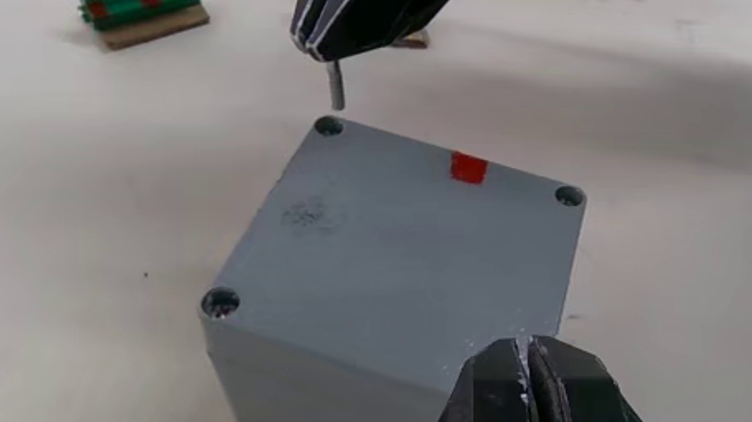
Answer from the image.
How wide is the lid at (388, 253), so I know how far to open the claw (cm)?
7.3 cm
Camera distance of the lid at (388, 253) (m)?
0.150 m
